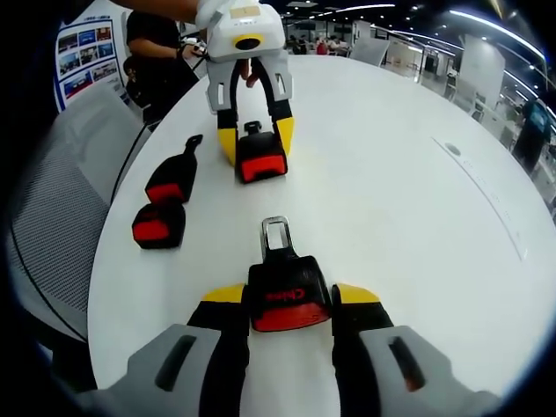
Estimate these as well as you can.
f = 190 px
Which is closer to the camera if you compare the point at (168, 317) and the point at (320, 48)?
Answer: The point at (168, 317).
When you look at this photo, can you tell me which of the two, the point at (317, 279) or the point at (150, 216), is positioned farther away from the camera that took it?
Answer: The point at (150, 216).
Which of the point at (329, 269) and the point at (248, 215) is at the greater distance from the camera?
Answer: The point at (248, 215).
Using depth, how far is the point at (317, 279) from the point at (168, 317) in cm? A rough figure will do.
Answer: 12 cm.
Guess how far the point at (343, 230) is from the lens. [cm] A rough figure will do.
Answer: 15 cm.
